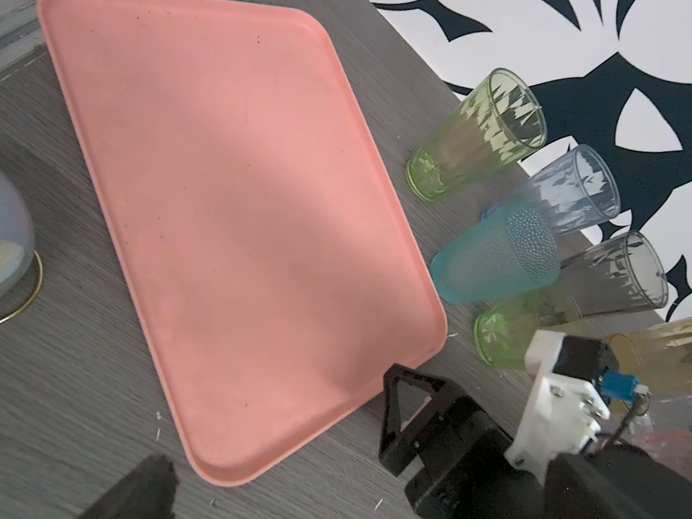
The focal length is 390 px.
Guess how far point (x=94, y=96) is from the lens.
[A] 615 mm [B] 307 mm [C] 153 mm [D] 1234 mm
[B]
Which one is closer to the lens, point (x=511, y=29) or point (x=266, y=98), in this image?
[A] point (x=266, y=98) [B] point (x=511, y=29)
[A]
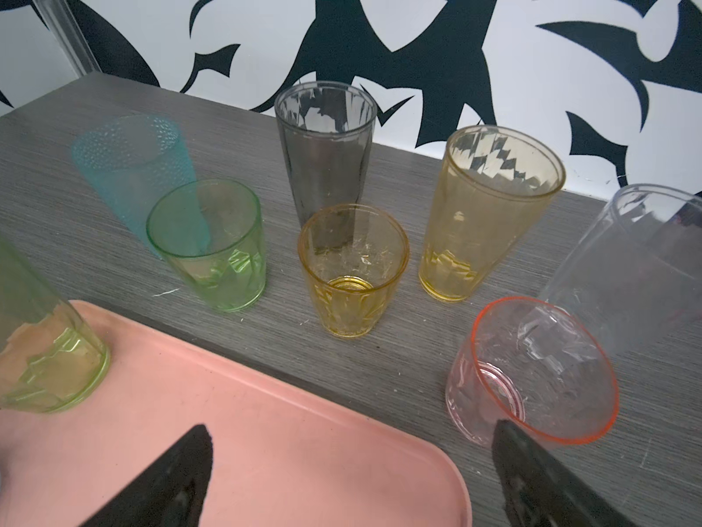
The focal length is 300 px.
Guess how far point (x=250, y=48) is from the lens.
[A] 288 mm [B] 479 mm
[B]
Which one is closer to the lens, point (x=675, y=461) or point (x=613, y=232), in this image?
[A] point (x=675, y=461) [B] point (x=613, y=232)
[B]
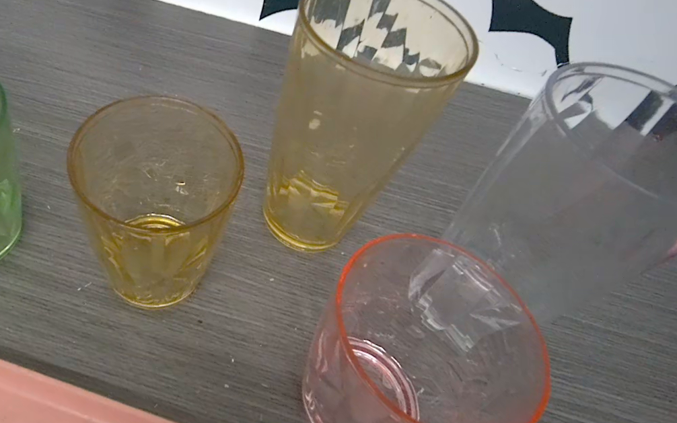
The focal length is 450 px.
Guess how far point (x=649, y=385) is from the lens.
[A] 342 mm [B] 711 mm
[A]
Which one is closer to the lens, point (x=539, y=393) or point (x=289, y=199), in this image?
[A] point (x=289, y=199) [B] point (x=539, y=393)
[B]
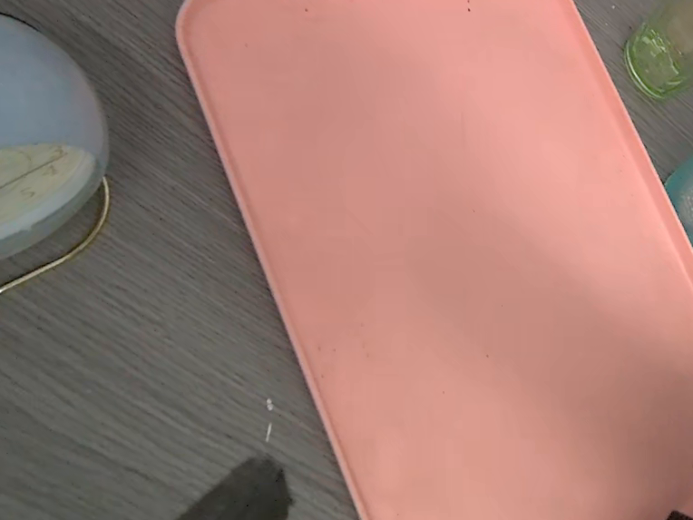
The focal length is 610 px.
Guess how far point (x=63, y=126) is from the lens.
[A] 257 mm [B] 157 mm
[A]
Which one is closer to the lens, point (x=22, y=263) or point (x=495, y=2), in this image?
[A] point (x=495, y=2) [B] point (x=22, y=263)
[B]
